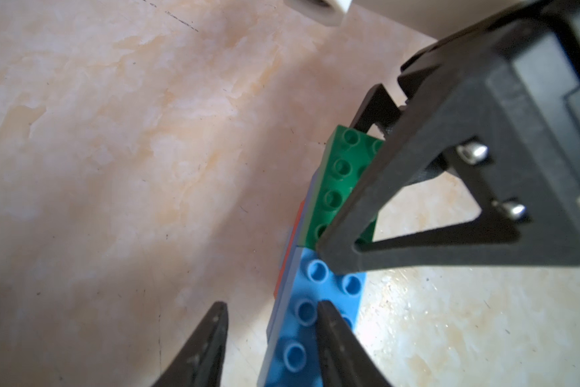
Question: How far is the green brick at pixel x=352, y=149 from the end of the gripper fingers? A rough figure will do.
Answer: 8 centimetres

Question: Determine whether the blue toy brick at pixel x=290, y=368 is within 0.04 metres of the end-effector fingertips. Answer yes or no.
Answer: yes

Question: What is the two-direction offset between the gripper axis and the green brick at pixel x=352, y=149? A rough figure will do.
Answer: right: 4 centimetres, up: 5 centimetres

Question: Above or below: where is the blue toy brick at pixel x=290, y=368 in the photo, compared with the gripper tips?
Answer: below

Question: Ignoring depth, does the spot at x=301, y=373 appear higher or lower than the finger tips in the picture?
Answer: lower

